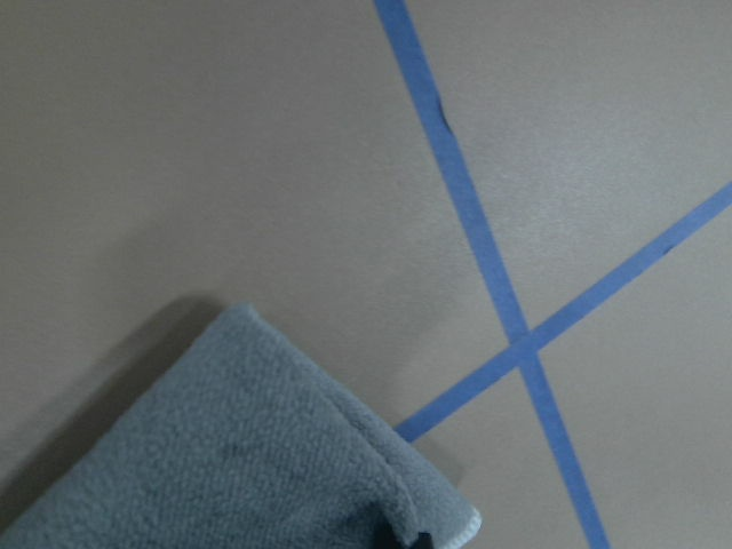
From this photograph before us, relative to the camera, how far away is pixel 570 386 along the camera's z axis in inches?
8.85

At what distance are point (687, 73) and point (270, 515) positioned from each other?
234mm

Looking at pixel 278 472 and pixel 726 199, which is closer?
pixel 278 472

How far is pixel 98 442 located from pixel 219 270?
0.060 meters

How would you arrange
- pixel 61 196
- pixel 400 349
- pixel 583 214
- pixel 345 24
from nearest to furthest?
pixel 61 196
pixel 345 24
pixel 400 349
pixel 583 214

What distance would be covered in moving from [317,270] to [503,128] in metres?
0.086

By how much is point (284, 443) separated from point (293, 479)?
11mm

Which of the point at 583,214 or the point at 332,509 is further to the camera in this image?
the point at 583,214

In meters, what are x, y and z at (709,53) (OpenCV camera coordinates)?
(0.146, -0.095, 0.224)

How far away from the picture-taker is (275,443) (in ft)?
0.517

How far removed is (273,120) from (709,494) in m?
0.287

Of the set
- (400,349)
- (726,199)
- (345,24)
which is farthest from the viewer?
(726,199)

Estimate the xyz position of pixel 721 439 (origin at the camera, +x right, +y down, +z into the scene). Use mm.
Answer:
(183, 84, 271)

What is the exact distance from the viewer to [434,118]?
7.13 inches

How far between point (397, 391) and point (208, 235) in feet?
0.284

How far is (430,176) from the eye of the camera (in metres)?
0.184

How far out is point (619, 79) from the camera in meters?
0.208

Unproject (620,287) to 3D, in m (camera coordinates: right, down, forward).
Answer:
(0.109, 0.005, 0.227)

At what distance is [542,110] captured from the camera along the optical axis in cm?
19.7

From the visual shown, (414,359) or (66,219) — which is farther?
(414,359)

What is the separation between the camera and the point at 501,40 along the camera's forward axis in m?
0.186

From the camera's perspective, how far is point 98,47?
141 millimetres

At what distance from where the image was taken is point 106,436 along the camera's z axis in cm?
15.2
